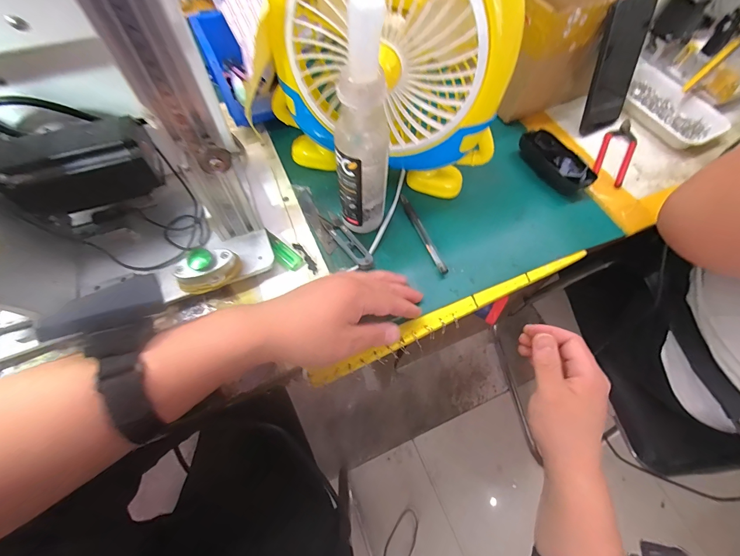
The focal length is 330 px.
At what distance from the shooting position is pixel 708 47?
50.5 centimetres

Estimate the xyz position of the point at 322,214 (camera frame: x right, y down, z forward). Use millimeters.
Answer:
(-60, -80, 420)

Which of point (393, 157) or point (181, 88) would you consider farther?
point (393, 157)

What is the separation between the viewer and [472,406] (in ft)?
3.333

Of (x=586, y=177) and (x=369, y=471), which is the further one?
(x=369, y=471)

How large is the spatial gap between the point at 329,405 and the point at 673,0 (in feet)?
3.748

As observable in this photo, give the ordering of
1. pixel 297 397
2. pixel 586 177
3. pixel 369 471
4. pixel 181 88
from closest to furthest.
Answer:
pixel 181 88 → pixel 586 177 → pixel 369 471 → pixel 297 397

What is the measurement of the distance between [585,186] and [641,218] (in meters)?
0.082

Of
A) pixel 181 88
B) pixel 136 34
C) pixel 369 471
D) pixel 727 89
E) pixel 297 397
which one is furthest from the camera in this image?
pixel 297 397

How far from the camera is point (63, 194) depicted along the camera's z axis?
31.2cm

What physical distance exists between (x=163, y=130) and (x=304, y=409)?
92.4 cm

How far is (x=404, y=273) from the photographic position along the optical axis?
37.8 cm

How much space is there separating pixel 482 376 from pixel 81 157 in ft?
3.549

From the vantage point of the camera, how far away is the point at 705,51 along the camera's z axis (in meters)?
0.511

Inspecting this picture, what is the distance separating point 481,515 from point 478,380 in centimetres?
35.8

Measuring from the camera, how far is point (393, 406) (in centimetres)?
100.3

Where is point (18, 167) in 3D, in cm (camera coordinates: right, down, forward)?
(-29.8, -9.3, 28.1)

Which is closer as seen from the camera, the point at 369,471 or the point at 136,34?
the point at 136,34

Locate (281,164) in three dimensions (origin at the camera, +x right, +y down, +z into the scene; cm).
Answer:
(-12.3, -15.6, 45.5)

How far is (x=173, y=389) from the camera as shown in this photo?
230mm

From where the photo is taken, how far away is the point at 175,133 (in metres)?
0.255

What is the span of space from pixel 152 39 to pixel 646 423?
856 millimetres

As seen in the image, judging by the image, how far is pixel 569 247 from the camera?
0.399 metres
